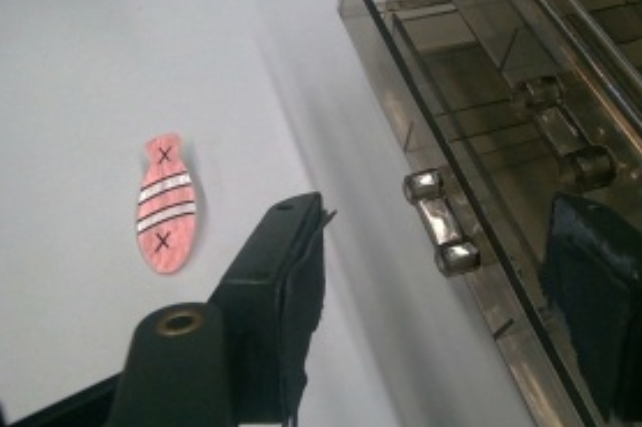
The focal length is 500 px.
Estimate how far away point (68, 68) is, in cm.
23.1
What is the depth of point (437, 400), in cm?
17.7
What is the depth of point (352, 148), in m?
0.23
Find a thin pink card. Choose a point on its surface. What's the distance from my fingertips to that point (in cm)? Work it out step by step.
Where the fingertips would meet: at (433, 227), depth ≈ 11.2 cm
Thin pink card: at (165, 211), depth ≈ 19.4 cm
Forward = object depth − fingertip depth = 19.4 − 11.2 = 8.2 cm
Right of the fingertips ≈ -9.8 cm
Down from the fingertips ≈ -0.2 cm
Straight-line distance = √(forward² + right² + down²) = √(8.2² + (-9.8)² + (-0.2)²) = 12.8 cm
